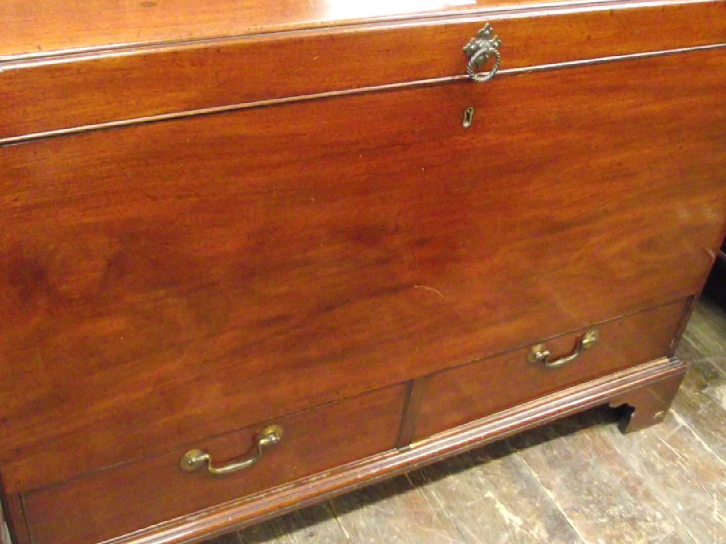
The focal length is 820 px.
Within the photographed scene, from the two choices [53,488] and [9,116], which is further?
[53,488]

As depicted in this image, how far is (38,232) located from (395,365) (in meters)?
0.49

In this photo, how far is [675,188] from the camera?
3.49 ft

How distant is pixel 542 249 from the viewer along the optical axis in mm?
1025

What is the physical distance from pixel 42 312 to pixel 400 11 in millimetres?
438

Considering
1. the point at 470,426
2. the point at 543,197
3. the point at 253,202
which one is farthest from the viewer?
the point at 470,426

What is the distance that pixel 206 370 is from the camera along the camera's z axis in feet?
2.92

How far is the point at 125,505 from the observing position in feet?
3.19

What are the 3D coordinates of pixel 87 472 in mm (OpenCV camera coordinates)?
(-305, 222, 903)

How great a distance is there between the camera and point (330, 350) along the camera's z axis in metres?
0.96

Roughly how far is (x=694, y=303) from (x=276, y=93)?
2.73ft

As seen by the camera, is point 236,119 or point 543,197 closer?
point 236,119

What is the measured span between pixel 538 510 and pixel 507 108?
0.67m

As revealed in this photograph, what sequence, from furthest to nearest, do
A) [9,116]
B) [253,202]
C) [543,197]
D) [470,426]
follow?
[470,426] → [543,197] → [253,202] → [9,116]

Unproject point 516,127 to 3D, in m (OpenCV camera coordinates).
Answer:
(0.17, -0.16, 0.89)

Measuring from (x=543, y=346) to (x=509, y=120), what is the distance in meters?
0.40

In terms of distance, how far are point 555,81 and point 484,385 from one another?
1.52 feet

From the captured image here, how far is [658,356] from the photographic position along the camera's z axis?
1338mm

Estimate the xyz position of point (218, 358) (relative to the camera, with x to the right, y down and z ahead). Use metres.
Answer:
(-0.16, 0.09, 0.89)

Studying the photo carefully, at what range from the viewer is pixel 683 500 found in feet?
4.28

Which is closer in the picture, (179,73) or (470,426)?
(179,73)

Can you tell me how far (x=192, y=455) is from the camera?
968 mm

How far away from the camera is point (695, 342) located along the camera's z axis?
160 cm
